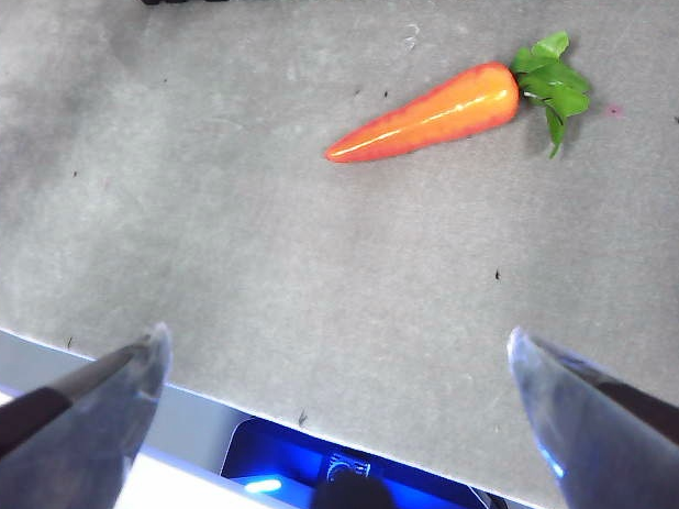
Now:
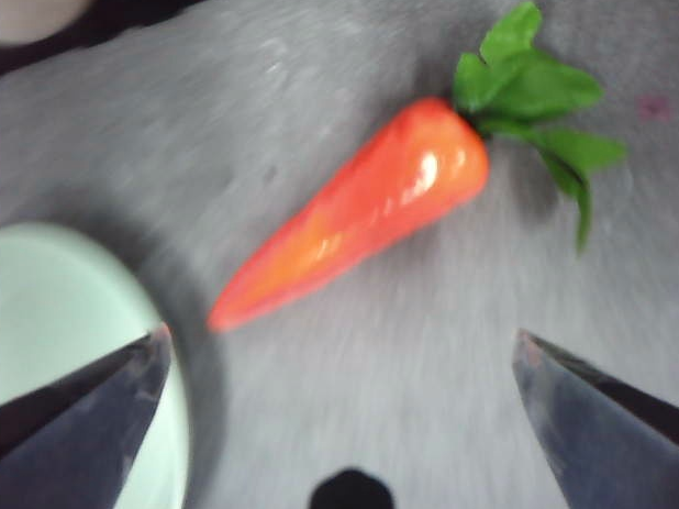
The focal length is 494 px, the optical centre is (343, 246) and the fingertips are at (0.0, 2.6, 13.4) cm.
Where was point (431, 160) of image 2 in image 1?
[489, 90]
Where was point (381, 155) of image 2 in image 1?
[462, 83]
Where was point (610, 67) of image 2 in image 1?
[598, 85]
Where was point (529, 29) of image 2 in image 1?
[560, 46]
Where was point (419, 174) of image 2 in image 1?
[480, 95]
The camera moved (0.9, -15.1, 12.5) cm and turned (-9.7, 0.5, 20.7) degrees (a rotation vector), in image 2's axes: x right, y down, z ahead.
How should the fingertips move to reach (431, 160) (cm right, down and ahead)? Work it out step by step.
Match in image 1: (489, 90)
Lens distortion: small
With the camera's turn undone = (489, 90) rotated by (9.7, -0.5, -20.7) degrees = (411, -52)
Disparity in y = -52 − 160 = -212 px
Pixels from centre = -52 − 246 = -298 px
Depth = (focal length × move down − pixels from centre × move ahead) ÷ disparity = (494 × (-15.1) − (-298) × 12.5) ÷ (-212) = (-7459.4 − (-3725)) ÷ (-212) = -3734.4 ÷ (-212) = 17.6 cm
Right of the camera = (x − centre x) × depth ÷ focal length = (431 − 343) × 17.6 ÷ 494 = 3.1 cm
Down from the camera = (y − centre y) × depth ÷ focal length = (160 − 246) × 17.6 ÷ 494 = -3.1 cm
Offset = (right, down, depth) − fingertips = (3.1, -3.1, 17.6) − (0.0, 2.6, 13.4) = (3.1, -5.7, 4.2) cm
Between the fingers? no
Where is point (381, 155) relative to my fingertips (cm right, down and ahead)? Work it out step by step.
Match in image 1: (462, 83)
Lens distortion: small
With the camera's turn undone = (462, 83) rotated by (9.7, -0.5, -20.7) degrees = (381, -49)
Disparity in y = -49 − 155 = -204 px
Pixels from centre = -49 − 246 = -295 px
Depth = (focal length × move down − pixels from centre × move ahead) ÷ disparity = (494 × (-15.1) − (-295) × 12.5) ÷ (-204) = (-7459.4 − (-3687.5)) ÷ (-204) = -3771.9 ÷ (-204) = 18.5 cm
Right of the camera = (x − centre x) × depth ÷ focal length = (381 − 343) × 18.5 ÷ 494 = 1.4 cm
Down from the camera = (y − centre y) × depth ÷ focal length = (155 − 246) × 18.5 ÷ 494 = -3.4 cm
Offset = (right, down, depth) − fingertips = (1.4, -3.4, 18.5) − (0.0, 2.6, 13.4) = (1.4, -6.0, 5.1) cm
Between the fingers? no
